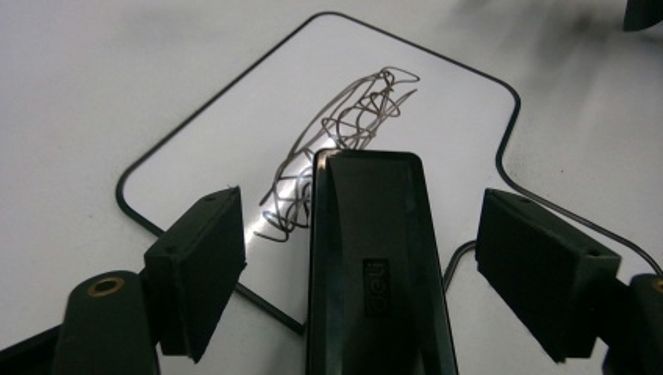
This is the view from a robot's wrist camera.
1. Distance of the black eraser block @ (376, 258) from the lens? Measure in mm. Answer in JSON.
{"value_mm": 127}
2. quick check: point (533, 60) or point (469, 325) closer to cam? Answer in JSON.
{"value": "point (469, 325)"}
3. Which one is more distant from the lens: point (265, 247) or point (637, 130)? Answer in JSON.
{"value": "point (637, 130)"}
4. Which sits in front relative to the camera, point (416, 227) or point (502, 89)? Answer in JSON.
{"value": "point (416, 227)"}
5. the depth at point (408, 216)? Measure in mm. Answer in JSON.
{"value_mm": 137}
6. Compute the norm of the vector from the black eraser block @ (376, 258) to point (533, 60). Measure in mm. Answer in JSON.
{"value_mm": 224}
